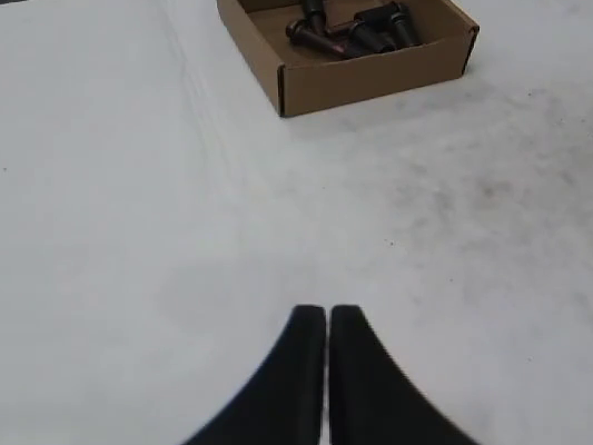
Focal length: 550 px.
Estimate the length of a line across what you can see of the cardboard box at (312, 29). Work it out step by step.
Real span ≈ 16.4 cm
Edges: (237, 46), (449, 0)
Span in pixels = sqrt((449 - 237)^2 + (46 - 0)^2) = 217 px
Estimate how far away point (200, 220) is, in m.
0.309
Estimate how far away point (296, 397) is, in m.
0.079
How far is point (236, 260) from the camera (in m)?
0.290
